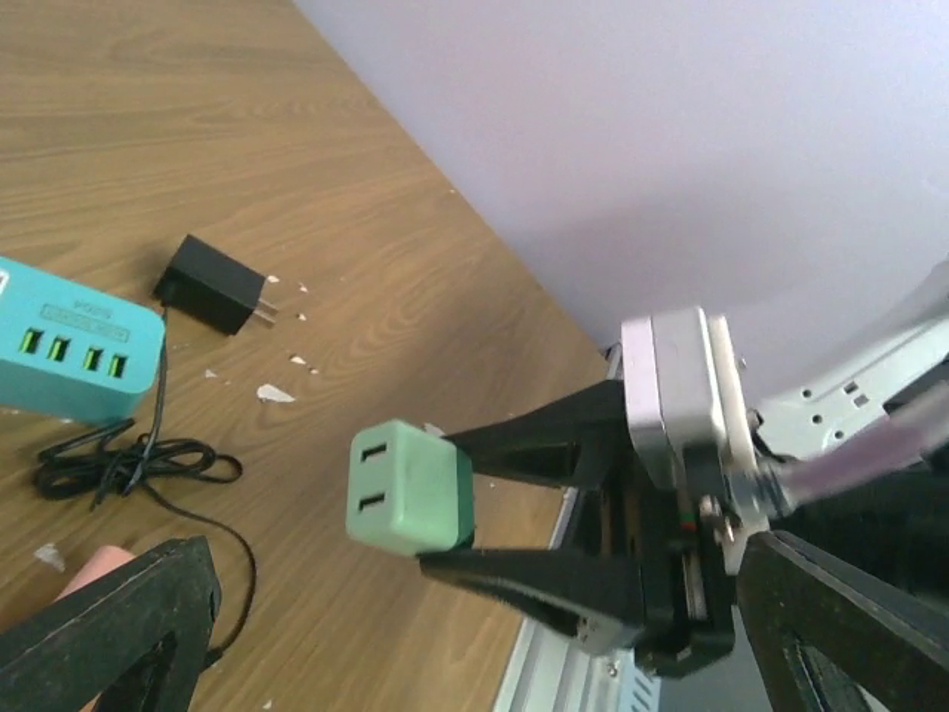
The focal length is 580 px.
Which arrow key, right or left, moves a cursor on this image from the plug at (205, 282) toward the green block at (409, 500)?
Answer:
right
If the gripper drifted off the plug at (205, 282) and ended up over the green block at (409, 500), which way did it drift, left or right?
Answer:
right
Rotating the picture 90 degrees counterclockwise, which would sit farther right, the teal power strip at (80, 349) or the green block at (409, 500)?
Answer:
the green block
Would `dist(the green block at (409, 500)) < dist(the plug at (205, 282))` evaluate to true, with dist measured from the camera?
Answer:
yes
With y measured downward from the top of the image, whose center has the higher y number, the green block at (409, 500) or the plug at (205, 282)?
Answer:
the green block
